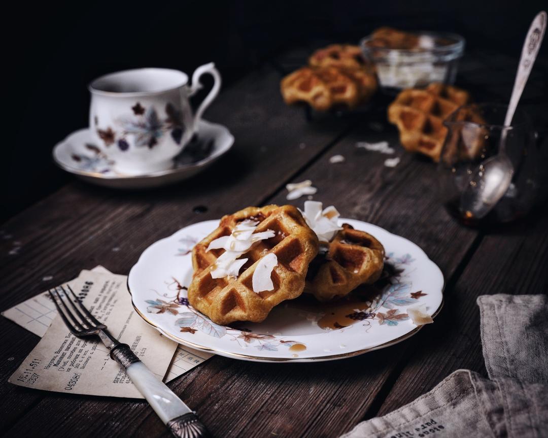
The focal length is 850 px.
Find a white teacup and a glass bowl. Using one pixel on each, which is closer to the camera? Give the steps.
White teacup: at (146, 115), depth ~ 72.9 cm
Glass bowl: at (416, 61), depth ~ 87.2 cm
Compare the depths: 72.9 < 87.2
Closer: white teacup
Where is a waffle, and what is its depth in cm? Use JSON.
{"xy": [240, 288], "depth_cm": 52.4}
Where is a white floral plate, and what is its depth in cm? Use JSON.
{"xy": [287, 317], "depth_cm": 54.4}
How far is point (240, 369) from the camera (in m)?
0.518
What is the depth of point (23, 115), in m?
0.997
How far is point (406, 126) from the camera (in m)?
0.803
